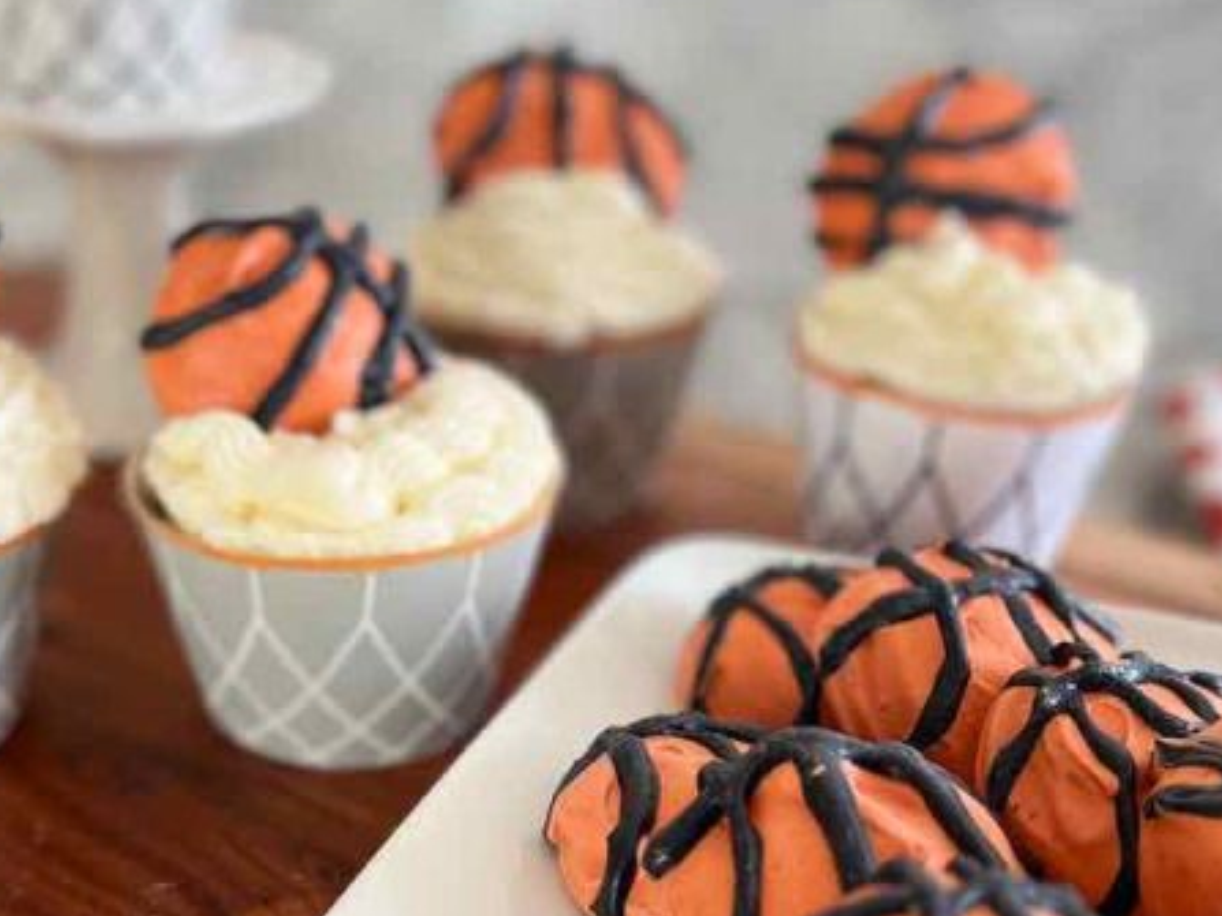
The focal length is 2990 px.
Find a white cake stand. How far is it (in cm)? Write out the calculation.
Location: (135, 214)
Endpoints: (64, 381), (247, 34)
Apparent size = √((247 − 64)² + (381 − 34)²) = 392 px
Real size ≈ 7.5 cm
Depth = focal length × real size / apparent size = 2990 × 7.5 / 392 = 57.2 cm
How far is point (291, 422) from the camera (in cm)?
45.0
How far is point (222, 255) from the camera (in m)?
0.445
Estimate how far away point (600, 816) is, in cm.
40.0
